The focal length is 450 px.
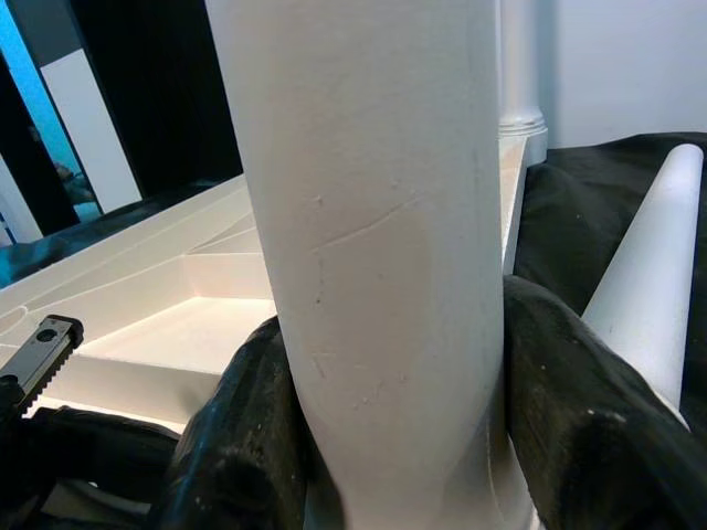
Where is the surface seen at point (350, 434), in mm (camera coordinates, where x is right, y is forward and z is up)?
(0, 66, -26)

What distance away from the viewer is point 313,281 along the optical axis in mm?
60

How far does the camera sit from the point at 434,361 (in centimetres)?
6.2

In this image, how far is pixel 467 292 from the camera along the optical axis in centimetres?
6.1

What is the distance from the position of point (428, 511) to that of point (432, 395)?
0.020m

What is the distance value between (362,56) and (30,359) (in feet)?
0.517

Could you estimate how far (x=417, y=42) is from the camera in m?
0.052

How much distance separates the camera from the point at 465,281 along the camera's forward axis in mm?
60

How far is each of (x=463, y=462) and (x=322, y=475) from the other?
0.022 meters

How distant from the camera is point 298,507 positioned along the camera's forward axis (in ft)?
0.211

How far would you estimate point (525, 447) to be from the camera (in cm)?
6.5

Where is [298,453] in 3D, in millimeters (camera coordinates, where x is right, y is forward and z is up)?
(-8, 67, -29)

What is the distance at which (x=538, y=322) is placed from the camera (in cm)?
6.6

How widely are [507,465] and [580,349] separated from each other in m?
0.025

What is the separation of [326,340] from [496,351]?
26mm

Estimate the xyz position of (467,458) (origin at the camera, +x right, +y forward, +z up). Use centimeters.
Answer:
(1.7, 6.7, -3.0)

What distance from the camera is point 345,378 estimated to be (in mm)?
64

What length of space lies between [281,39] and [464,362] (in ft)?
0.162
